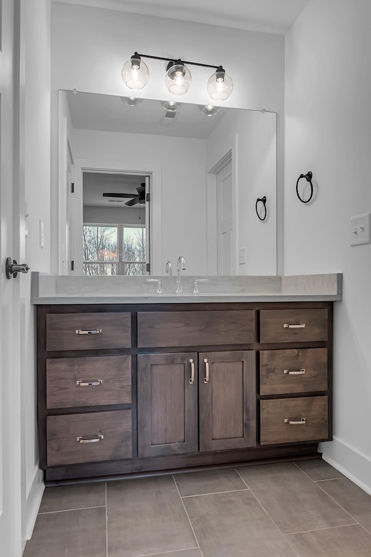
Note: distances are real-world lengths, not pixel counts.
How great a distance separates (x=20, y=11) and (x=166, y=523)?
180 centimetres

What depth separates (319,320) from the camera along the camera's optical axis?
1979 mm

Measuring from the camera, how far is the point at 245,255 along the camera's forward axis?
2.46 meters

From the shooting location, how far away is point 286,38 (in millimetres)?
2516

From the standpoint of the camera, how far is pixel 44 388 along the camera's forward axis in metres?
1.68

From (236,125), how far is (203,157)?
290 millimetres

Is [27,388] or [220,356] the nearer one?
[27,388]

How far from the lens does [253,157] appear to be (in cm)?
249

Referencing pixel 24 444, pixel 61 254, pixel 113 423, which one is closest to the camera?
pixel 24 444

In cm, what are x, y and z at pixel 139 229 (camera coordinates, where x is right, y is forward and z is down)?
(-27, 231, -29)

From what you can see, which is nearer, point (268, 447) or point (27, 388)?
point (27, 388)

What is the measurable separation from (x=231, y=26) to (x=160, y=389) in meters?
2.17

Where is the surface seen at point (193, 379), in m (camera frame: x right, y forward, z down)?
(0.04, 1.82, 0.46)

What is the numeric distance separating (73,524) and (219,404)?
0.76 m

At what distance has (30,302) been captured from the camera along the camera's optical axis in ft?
5.36

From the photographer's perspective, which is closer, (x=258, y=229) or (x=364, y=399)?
(x=364, y=399)

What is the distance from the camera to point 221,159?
242 cm

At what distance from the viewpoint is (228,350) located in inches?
73.7

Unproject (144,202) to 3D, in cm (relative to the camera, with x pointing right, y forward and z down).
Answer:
(-24, 233, -44)

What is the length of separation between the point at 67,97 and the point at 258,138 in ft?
3.80

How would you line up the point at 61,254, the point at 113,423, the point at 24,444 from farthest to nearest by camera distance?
the point at 61,254, the point at 113,423, the point at 24,444

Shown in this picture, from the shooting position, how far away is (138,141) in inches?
91.6

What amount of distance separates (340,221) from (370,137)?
398mm
